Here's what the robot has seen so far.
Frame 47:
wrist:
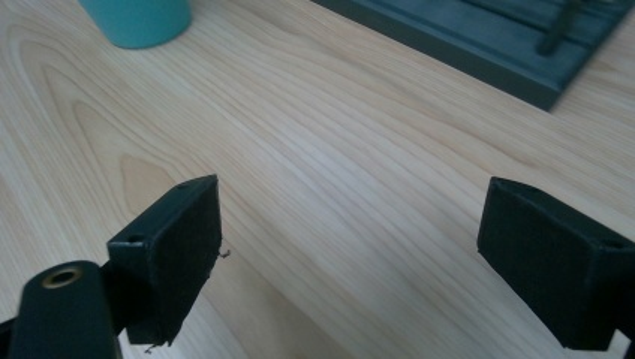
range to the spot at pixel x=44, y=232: 0.139 m
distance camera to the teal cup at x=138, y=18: 0.196 m
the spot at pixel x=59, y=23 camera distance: 0.235 m
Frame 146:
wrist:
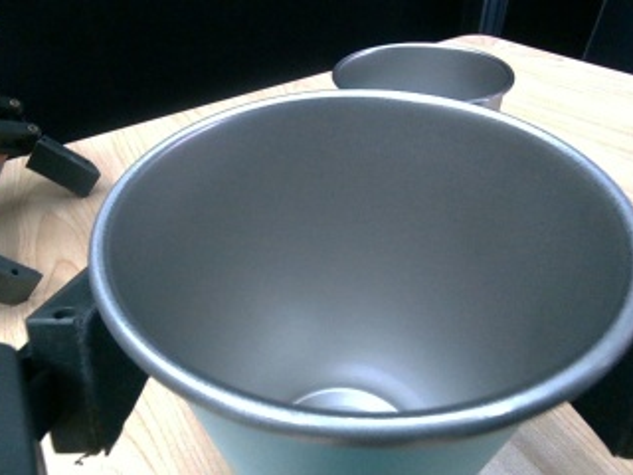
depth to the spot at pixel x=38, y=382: 0.059 m
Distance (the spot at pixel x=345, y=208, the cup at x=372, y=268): 0.020 m
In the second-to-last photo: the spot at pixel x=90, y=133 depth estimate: 0.171 m
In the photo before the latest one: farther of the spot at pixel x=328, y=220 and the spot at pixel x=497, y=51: The spot at pixel x=497, y=51
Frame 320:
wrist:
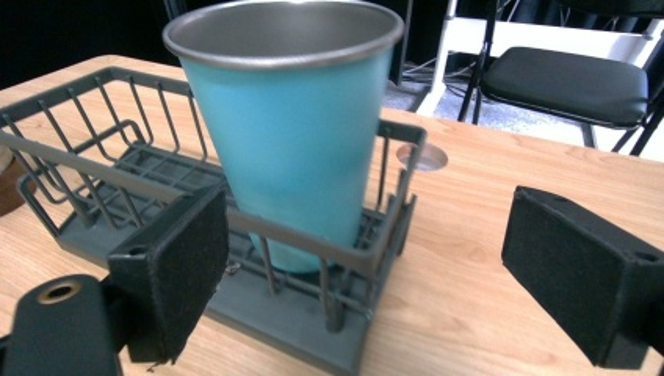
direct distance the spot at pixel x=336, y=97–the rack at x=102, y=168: 0.116 m
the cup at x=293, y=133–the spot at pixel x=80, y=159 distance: 0.114 m
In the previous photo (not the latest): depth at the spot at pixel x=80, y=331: 0.060 m
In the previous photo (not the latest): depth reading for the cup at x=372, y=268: 0.127 m
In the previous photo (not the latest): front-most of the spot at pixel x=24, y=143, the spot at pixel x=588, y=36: The spot at pixel x=24, y=143
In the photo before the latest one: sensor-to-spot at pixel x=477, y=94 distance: 0.212 m
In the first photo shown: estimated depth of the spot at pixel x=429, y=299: 0.119 m
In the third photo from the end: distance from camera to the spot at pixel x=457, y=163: 0.149 m
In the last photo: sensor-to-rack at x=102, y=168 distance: 0.152 m
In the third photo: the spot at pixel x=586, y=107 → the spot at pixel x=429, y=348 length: 0.851 m
